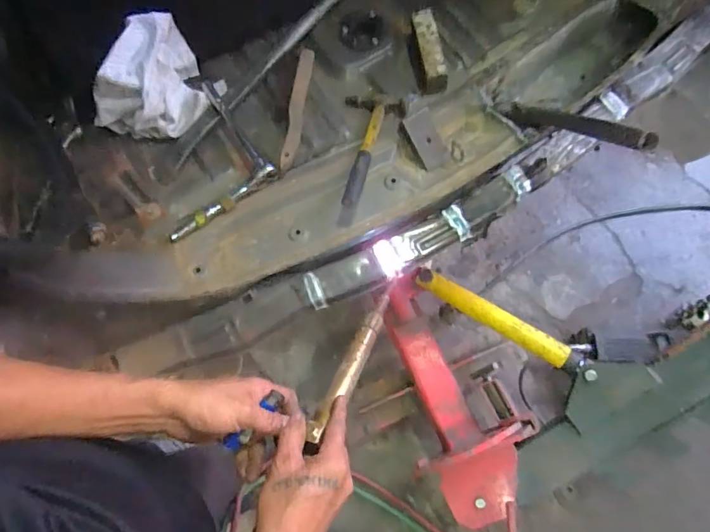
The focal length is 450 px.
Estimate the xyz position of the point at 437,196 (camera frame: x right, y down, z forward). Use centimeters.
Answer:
(13.2, -11.2, 71.3)

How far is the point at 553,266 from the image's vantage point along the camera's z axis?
4.762 feet

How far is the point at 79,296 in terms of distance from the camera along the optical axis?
564mm

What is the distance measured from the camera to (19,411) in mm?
368

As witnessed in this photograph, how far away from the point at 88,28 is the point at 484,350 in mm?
1204

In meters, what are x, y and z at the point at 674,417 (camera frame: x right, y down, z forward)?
(0.685, 0.324, 0.953)

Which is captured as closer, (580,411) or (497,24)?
(497,24)

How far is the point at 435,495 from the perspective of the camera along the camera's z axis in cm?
123.6

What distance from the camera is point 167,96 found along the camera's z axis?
2.413ft

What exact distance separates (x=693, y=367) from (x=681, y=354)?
0.106 feet

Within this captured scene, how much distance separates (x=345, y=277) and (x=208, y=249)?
8.60 inches

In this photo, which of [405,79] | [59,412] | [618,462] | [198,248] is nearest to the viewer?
[59,412]

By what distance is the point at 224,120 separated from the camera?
0.763 metres

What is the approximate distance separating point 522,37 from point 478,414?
0.999m

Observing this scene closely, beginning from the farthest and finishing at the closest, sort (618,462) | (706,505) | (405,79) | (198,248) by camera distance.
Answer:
(706,505), (618,462), (405,79), (198,248)

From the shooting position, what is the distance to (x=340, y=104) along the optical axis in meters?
0.796

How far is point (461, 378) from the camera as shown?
1.253 meters

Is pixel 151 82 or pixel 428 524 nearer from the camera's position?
pixel 151 82

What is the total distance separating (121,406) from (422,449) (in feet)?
3.275

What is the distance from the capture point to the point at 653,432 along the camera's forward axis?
37.98 inches

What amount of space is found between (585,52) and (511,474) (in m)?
0.961

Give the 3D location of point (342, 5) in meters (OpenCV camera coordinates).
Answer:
(-0.025, -0.508, 0.867)
